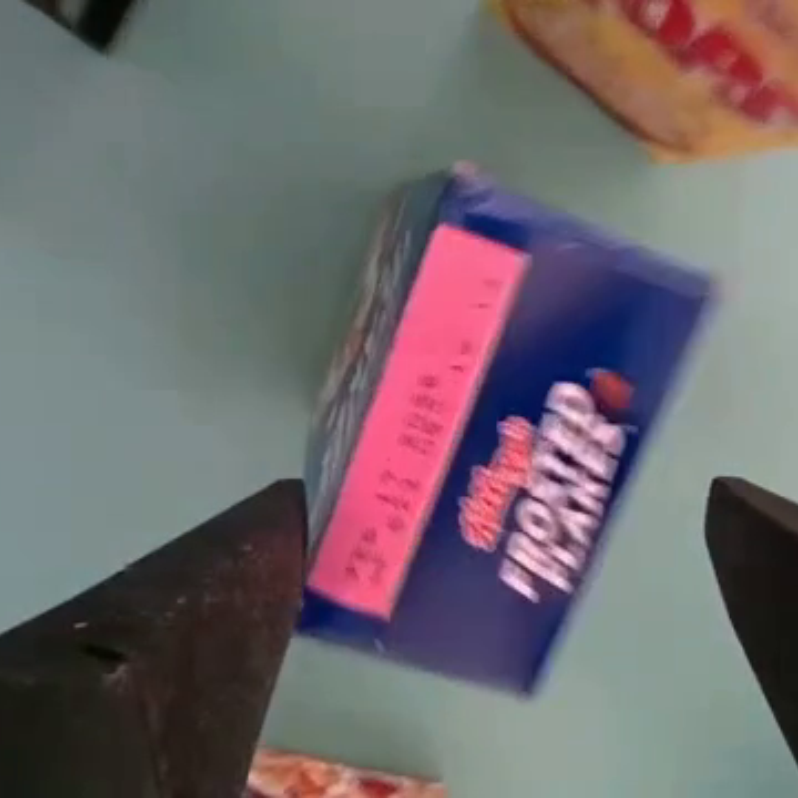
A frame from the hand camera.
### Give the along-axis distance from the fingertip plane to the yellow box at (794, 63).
approx. 40 mm

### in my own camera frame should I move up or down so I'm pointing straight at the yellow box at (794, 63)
up

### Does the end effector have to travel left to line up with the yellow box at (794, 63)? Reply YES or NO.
NO

